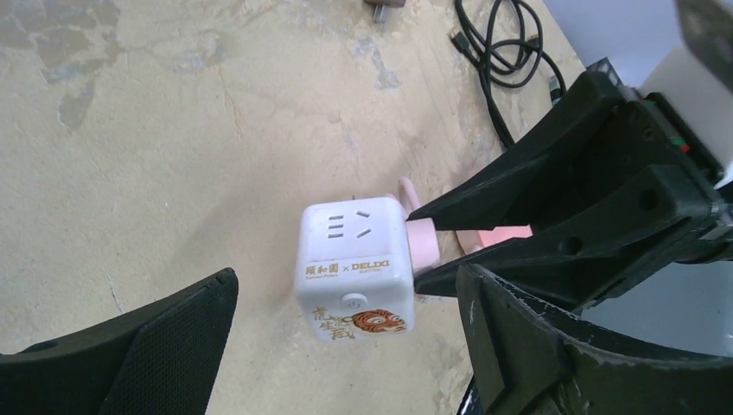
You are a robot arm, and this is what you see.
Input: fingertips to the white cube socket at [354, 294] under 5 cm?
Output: yes
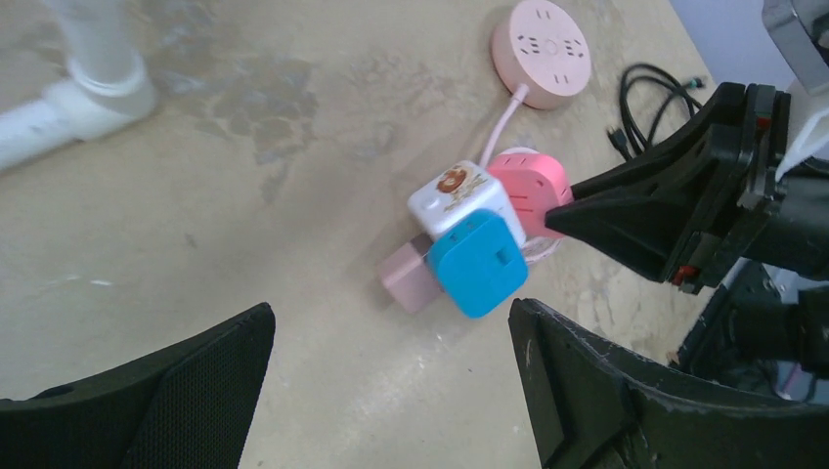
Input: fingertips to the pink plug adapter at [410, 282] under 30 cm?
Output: yes
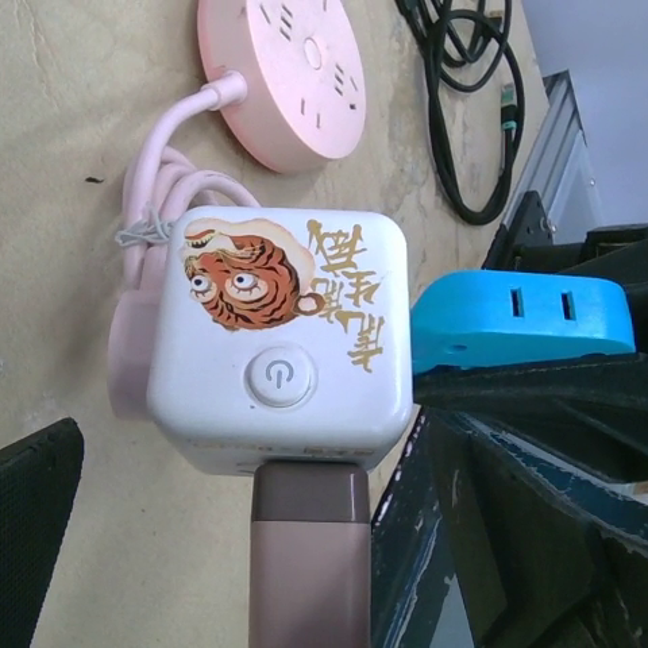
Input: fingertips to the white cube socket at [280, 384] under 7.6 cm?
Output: yes
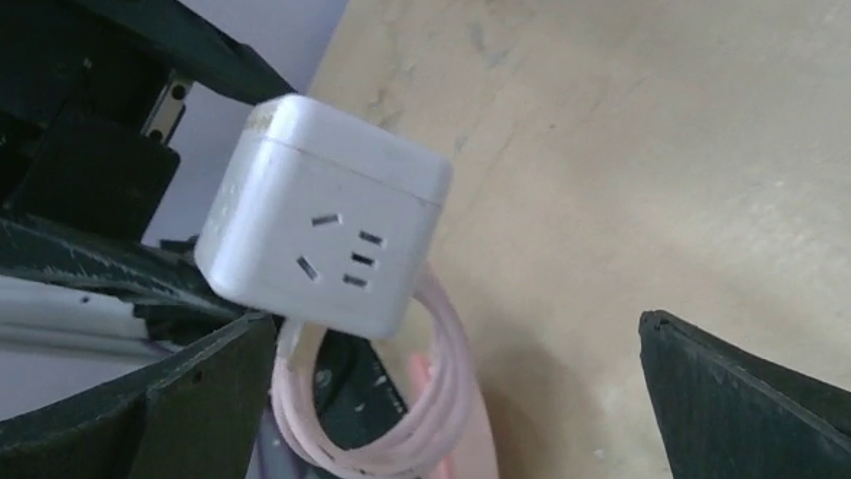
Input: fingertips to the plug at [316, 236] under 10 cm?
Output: yes
